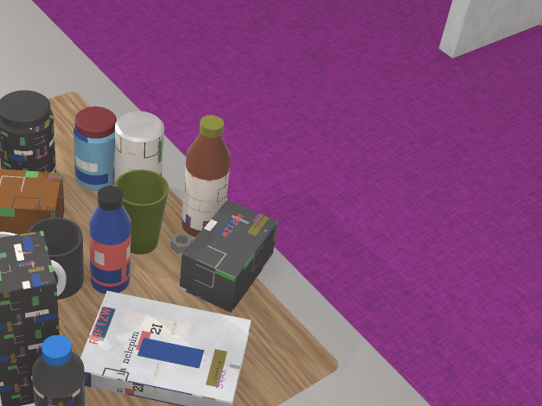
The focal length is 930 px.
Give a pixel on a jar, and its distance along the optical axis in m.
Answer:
(26, 132), 1.224 m

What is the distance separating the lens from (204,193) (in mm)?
1223

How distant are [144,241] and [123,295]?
0.097 m

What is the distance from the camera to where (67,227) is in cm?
117.2

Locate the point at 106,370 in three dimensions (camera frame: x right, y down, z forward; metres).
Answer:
(-0.189, 0.193, 1.071)

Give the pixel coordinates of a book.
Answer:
(165,352)

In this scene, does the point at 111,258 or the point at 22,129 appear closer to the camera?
the point at 111,258

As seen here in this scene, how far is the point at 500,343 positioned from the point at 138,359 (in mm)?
1358

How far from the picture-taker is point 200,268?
116.4cm

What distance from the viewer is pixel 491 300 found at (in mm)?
2338

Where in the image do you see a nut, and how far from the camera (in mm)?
(181, 239), 1267 mm

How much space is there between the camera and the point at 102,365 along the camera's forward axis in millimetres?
1075

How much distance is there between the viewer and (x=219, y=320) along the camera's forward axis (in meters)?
1.144

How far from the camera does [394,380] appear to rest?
1.142 metres

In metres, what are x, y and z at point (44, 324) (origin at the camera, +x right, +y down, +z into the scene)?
(-0.237, 0.127, 0.972)

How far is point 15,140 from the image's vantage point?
4.035ft

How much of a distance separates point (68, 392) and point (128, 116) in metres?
0.428

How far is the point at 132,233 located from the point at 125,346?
174 millimetres

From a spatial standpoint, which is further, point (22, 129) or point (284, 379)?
point (22, 129)
